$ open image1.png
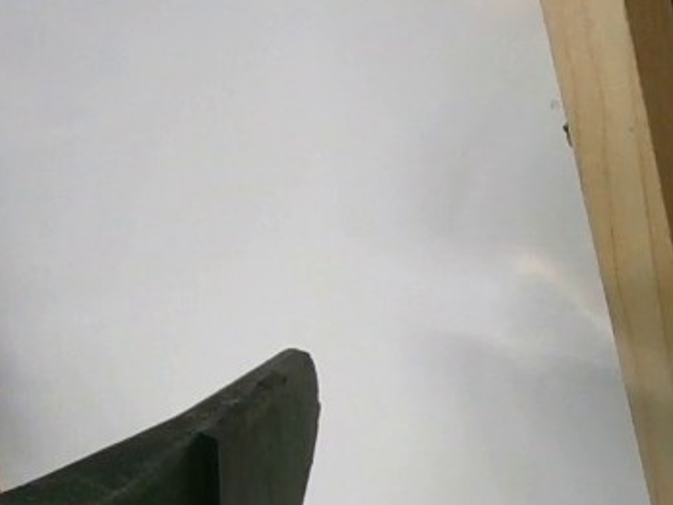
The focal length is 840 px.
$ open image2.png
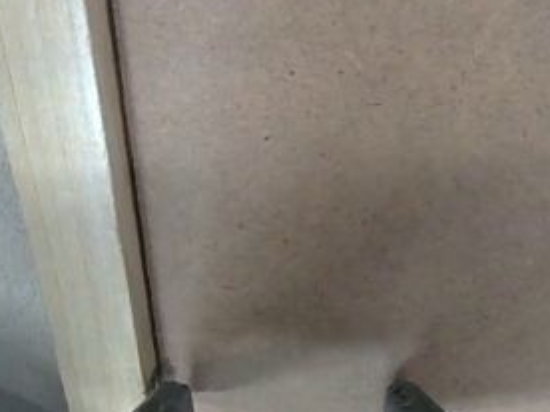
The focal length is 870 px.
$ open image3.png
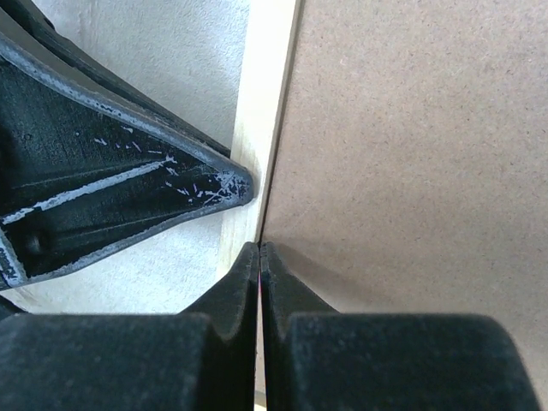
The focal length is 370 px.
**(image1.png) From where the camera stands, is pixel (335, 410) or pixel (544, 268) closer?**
pixel (544, 268)

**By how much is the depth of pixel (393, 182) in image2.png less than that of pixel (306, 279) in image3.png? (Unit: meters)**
0.034 m

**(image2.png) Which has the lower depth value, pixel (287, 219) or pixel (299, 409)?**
pixel (287, 219)

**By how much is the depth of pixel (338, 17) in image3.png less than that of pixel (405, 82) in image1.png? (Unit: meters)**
0.047 m

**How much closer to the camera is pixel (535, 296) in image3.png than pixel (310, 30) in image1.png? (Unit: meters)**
0.052 m

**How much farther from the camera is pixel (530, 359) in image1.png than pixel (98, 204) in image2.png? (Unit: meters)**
0.038 m

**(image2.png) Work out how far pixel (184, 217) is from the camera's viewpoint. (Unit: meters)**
0.140 m

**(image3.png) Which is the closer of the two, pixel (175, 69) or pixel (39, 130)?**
pixel (39, 130)

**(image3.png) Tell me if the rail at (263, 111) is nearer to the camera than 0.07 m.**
no

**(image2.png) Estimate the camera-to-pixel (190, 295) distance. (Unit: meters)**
0.148 m

